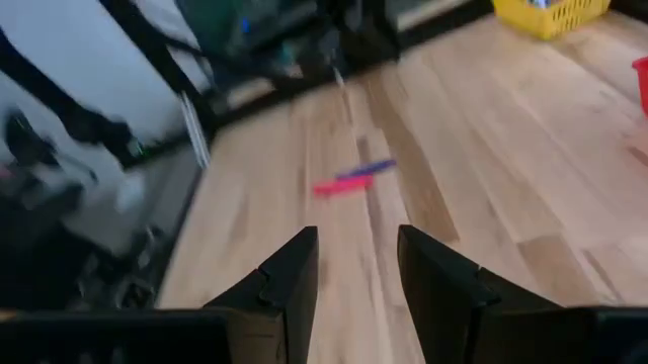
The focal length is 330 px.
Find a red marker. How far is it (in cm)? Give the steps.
Location: (331, 187)
Opposite edges: (314, 190), (373, 181)
Span in the image = √((373 − 314)² + (190 − 181)²) = 60 px
True span ≈ 8.7 cm
Depth = focal length × true span / span in the image = 330 × 8.7 / 60 = 47.8 cm
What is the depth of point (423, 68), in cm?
58.1
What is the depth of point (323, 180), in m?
0.484
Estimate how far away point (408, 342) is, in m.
0.283
